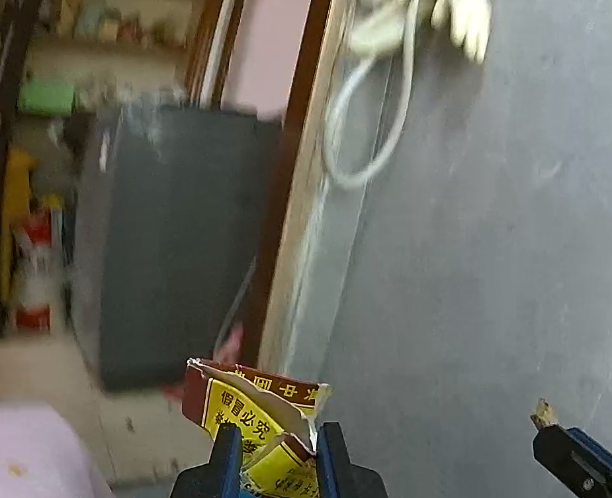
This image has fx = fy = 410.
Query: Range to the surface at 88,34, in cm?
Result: 150.3 centimeters
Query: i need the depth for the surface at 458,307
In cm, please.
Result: 67.1 centimeters
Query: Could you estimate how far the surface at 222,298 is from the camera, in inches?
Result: 47.6 inches
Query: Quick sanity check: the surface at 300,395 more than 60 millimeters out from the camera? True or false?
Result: True
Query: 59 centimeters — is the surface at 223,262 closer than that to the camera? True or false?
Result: False
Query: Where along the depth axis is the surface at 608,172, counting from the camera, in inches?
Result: 18.4 inches
